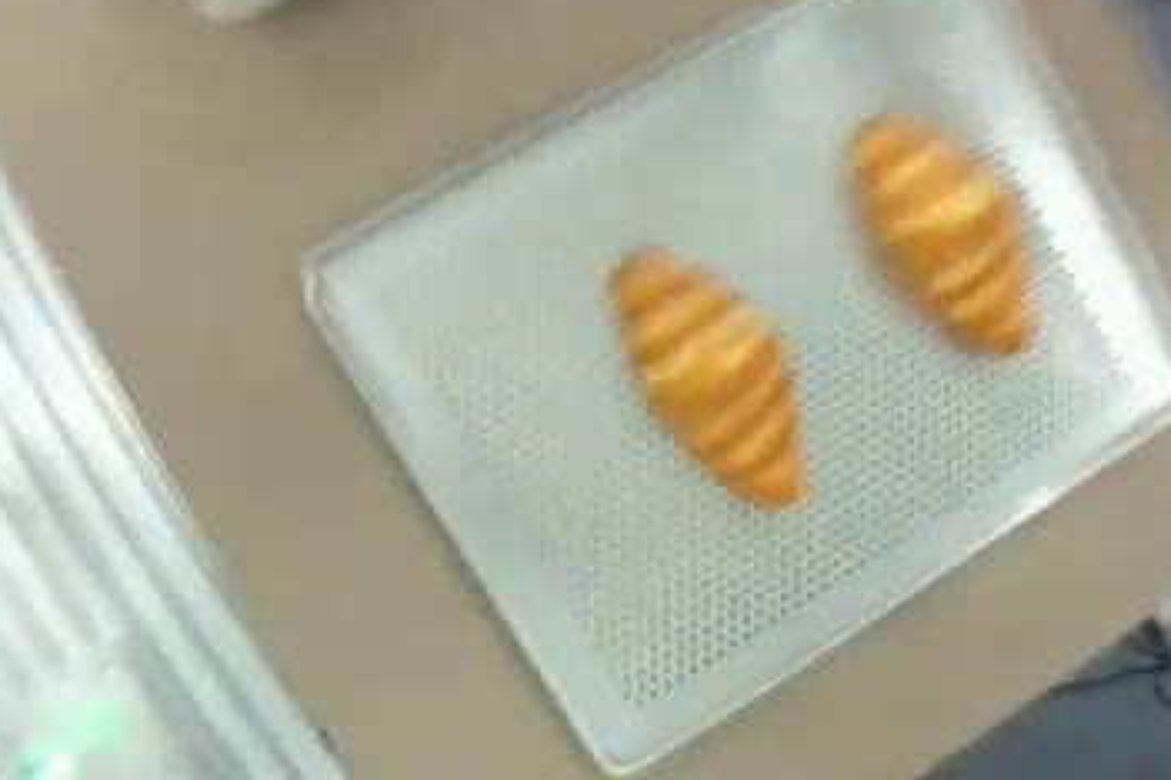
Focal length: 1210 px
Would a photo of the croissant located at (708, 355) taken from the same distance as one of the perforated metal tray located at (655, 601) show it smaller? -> Yes.
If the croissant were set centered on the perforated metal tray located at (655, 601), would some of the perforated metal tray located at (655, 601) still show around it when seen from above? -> Yes.
